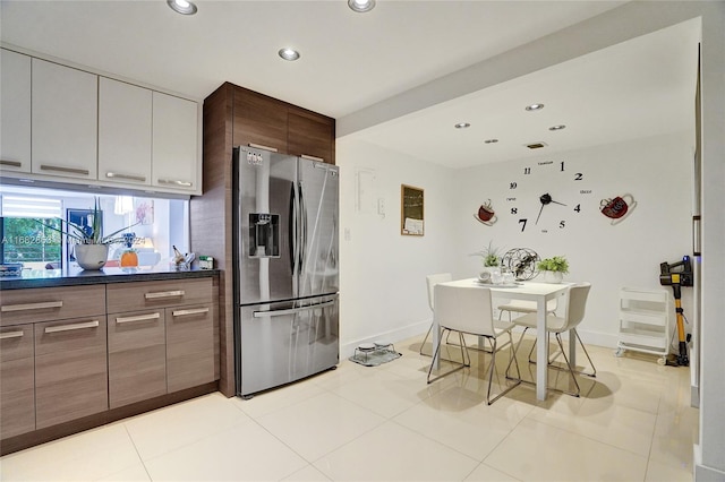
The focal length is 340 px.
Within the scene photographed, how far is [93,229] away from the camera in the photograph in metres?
2.55

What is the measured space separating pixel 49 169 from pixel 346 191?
7.74 feet

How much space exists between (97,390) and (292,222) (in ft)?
5.68

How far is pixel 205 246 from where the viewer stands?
114 inches

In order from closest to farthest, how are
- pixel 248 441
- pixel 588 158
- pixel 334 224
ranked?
pixel 248 441
pixel 334 224
pixel 588 158

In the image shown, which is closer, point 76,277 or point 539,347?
point 76,277

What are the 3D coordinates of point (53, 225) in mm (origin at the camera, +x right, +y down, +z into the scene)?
(-2452, -121, 2729)

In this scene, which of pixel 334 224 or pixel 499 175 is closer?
pixel 334 224

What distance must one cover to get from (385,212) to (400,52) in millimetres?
2138

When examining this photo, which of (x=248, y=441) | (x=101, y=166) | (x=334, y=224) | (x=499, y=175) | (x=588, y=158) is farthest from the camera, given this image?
(x=499, y=175)

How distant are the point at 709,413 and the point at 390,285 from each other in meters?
2.94

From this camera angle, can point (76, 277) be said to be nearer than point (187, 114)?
Yes

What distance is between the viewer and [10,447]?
196cm

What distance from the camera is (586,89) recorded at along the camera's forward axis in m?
2.64

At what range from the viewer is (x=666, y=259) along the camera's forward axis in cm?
374

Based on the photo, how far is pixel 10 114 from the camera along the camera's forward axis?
2.12 metres

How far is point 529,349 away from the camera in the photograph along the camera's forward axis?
3973 mm

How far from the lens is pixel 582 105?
9.68ft

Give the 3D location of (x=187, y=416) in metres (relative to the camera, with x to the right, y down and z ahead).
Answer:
(-1.22, 1.22, 2.39)

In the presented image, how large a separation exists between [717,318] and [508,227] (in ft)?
11.1

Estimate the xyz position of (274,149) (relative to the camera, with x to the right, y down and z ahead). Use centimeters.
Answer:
(-76, -79, 298)

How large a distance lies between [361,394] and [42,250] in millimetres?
2745

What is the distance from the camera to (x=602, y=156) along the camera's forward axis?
4117 mm
